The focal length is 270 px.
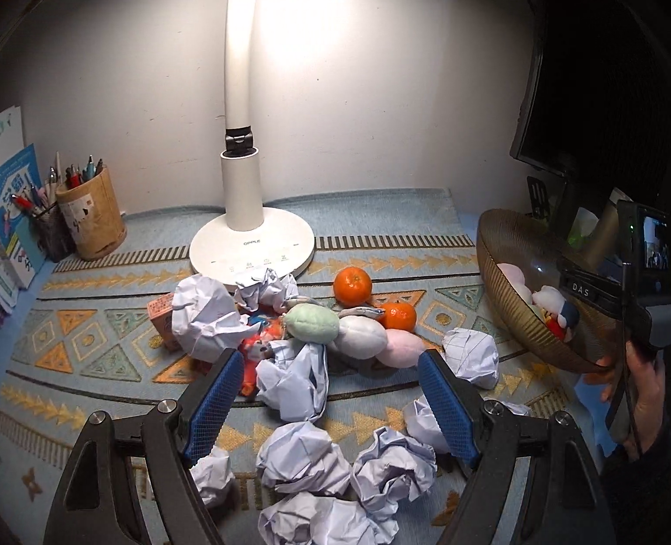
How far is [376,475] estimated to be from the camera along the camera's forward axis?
4.63 inches

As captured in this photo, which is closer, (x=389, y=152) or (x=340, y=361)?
(x=340, y=361)

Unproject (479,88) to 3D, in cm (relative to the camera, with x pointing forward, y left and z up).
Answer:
(30.9, -23.3, 29.5)

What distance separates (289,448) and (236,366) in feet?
0.226

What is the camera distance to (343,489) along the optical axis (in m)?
0.129

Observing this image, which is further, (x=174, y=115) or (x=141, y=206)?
(x=141, y=206)

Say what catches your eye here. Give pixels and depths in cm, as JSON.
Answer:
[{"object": "bowl", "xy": [496, 296], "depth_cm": 24.4}, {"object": "green plush egg", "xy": [312, 323], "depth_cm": 18.2}, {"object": "white desk lamp", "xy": [248, 247], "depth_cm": 31.0}]

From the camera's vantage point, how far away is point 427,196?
431mm

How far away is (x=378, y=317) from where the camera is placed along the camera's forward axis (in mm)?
217

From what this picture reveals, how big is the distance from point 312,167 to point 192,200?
19.6 centimetres

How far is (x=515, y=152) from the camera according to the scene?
290mm

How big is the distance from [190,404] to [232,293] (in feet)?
0.705

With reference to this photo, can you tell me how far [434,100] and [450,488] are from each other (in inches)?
18.42

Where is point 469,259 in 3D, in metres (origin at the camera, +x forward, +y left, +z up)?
(0.365, -0.199, 0.020)

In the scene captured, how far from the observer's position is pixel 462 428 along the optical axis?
66mm

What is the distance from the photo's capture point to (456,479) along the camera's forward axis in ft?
0.499

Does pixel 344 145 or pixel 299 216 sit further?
pixel 299 216

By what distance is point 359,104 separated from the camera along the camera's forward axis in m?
0.320
